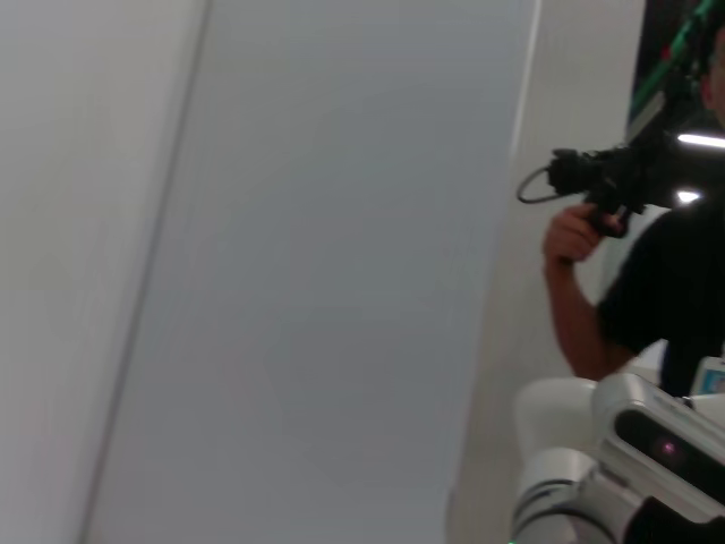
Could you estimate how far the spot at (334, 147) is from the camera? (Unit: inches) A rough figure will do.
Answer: 30in
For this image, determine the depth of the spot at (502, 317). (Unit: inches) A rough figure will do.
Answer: 55in
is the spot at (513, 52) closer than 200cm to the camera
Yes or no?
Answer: yes
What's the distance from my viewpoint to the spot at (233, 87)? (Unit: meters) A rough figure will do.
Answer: 0.77m
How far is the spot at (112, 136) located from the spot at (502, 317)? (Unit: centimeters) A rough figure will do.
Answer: 91cm
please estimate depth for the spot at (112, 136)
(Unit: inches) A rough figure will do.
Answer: 27in
